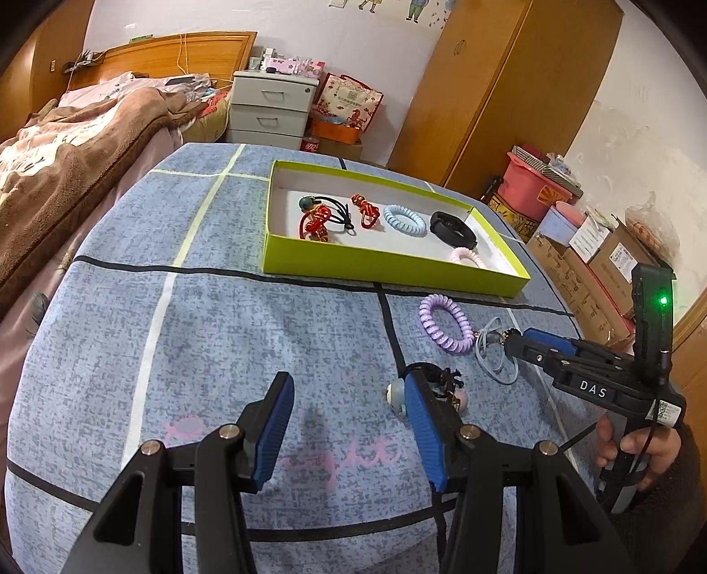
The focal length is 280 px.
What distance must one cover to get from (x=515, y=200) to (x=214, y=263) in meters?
1.163

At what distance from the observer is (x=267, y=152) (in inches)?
14.20

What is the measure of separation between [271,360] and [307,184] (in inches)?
8.52

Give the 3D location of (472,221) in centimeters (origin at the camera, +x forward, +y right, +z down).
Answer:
(36.3, 16.9, -9.5)

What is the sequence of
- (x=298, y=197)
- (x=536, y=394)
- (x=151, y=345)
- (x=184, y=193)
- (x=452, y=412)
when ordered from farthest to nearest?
(x=298, y=197)
(x=184, y=193)
(x=536, y=394)
(x=151, y=345)
(x=452, y=412)

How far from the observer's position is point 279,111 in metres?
1.079

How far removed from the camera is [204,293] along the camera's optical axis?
16.3 centimetres

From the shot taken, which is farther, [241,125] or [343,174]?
[241,125]

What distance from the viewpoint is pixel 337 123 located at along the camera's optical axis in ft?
4.589

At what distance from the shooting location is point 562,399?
7.73 inches

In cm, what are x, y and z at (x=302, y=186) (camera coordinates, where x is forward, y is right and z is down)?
(29.7, -5.7, -11.4)

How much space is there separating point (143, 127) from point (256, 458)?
767 mm

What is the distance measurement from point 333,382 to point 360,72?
1809 mm

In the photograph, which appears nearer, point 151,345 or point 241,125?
point 151,345

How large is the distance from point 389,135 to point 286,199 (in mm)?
1693

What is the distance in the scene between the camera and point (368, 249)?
195 millimetres

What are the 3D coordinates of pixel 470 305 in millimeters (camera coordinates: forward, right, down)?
(244, 110, 16)

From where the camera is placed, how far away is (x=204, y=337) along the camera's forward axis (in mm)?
143

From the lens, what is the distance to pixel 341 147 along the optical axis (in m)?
1.482

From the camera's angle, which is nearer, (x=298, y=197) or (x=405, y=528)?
(x=405, y=528)

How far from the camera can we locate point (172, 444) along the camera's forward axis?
0.095 metres

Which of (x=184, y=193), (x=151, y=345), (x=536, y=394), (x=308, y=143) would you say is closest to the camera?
(x=151, y=345)

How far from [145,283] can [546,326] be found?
15.43 inches
